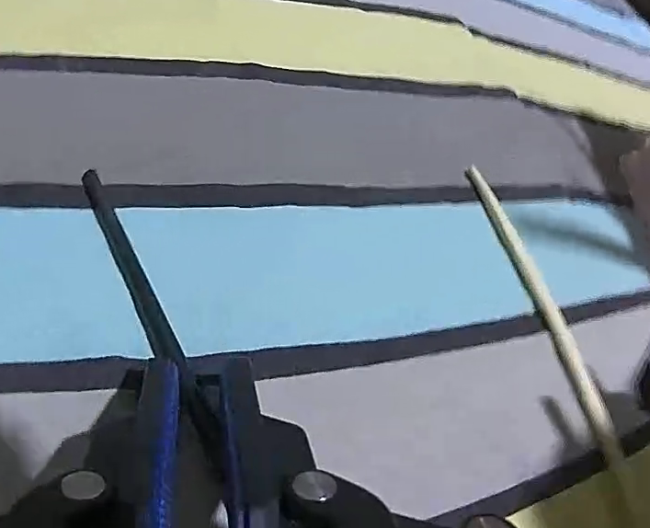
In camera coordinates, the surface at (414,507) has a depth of 5.4 in.
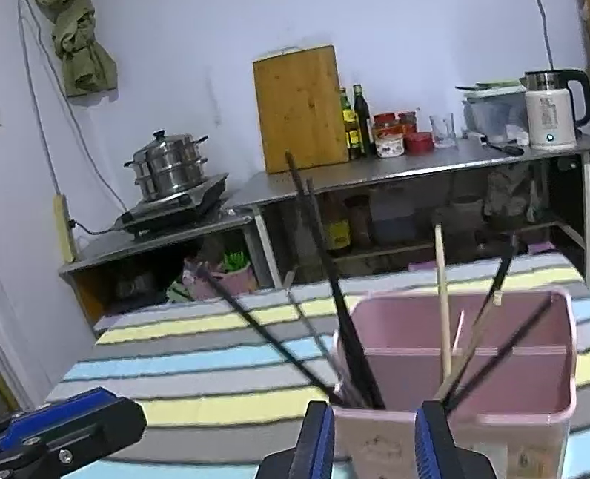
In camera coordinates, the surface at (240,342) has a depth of 23.6 in.
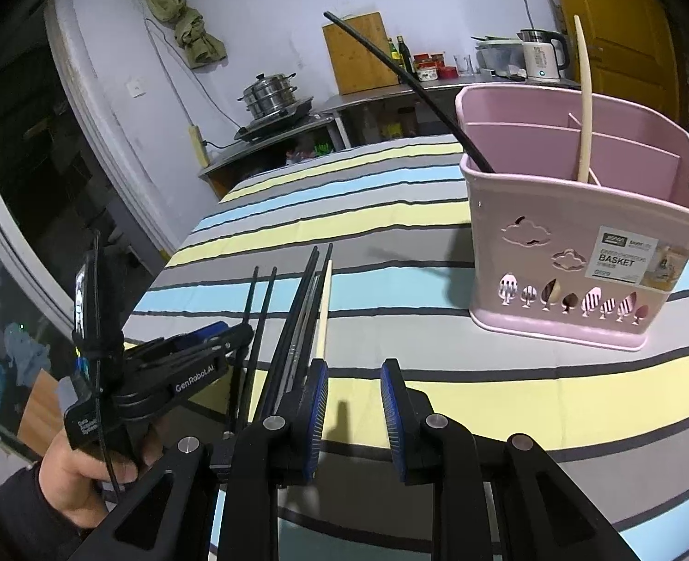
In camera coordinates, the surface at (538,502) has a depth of 1.5 in.
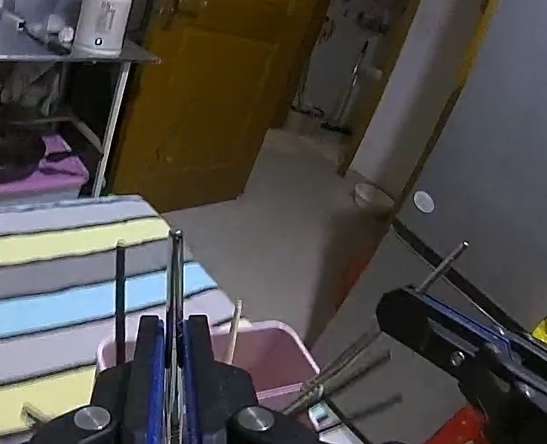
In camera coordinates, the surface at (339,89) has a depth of 156.3 in.
